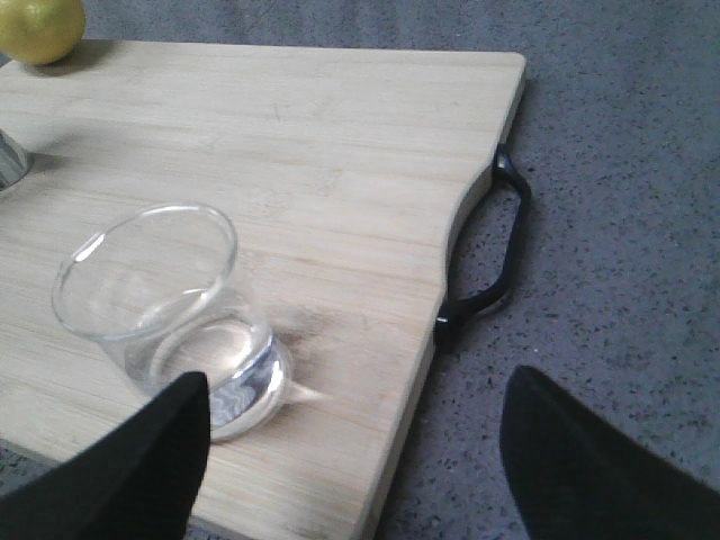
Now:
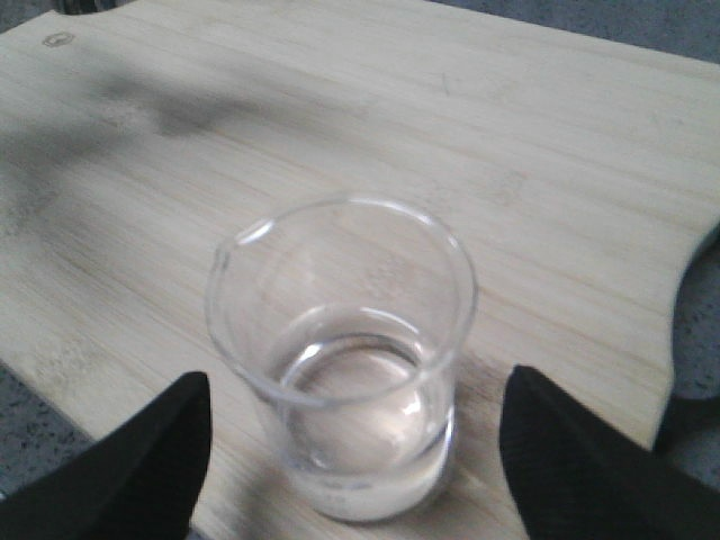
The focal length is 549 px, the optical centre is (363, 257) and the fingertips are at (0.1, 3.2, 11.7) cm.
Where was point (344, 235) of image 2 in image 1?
[159, 241]
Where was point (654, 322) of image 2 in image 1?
[432, 253]
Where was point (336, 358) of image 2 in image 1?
[192, 333]
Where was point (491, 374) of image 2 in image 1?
[317, 317]
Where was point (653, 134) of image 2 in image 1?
[435, 117]
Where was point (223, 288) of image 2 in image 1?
[68, 293]
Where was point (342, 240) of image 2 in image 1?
[164, 244]
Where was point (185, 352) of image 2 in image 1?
[79, 364]
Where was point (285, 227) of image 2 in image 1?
[112, 243]
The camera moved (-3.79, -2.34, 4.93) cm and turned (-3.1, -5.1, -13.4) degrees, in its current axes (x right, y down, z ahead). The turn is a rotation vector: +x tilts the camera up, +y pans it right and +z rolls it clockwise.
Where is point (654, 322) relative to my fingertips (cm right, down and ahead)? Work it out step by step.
Match in image 1: (432, 253)
Lens distortion: small
With the camera's turn undone = (432, 253) rotated by (3.1, 5.1, 13.4) degrees = (485, 245)
Disparity in x = 485 − 654 = -169 px
Pixels from centre = 485 − 363 = 122 px
Depth = (focal length × move right − pixels from centre × move ahead) / disparity = (549 × (-3.79) − 122 × 4.93) / (-169) = (-2080.71 − 601.46) / (-169) = -2682.17 / (-169) = 15.9 cm
Right of the camera ≈ 8.3 cm
Down from the camera ≈ 1.8 cm
From the fingertips = (right, down, depth) − fingertips = (8.3, 1.8, 15.9) − (0.1, 3.2, 11.7) = (8.2, -1.4, 4.2) cm
Would closing now pinch that exact spot? no
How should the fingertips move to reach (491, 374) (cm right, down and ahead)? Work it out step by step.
Match in image 1: (317, 317)
Lens distortion: small
With the camera's turn undone = (317, 317) rotated by (3.1, 5.1, 13.4) degrees = (357, 281)
Disparity in x = 357 − 491 = -134 px
Pixels from centre = 357 − 363 = -6 px
Depth = (focal length × move right − pixels from centre × move ahead) / disparity = (549 × (-3.79) − (-6) × 4.93) / (-134) = (-2080.71 − (-29.58)) / (-134) = -2051.13 / (-134) = 15.3 cm
Right of the camera = (x − centre x) × depth / focal length = (491 − 363) × 15.3 / 549 = 3.6 cm
Down from the camera = (y − centre y) × depth / focal length = (374 − 257) × 15.3 / 549 = 3.3 cm
From the fingertips = (right, down, depth) − fingertips = (3.6, 3.3, 15.3) − (0.1, 3.2, 11.7) = (3.5, 0.1, 3.6) cm
Would closing now pinch that exact spot? no
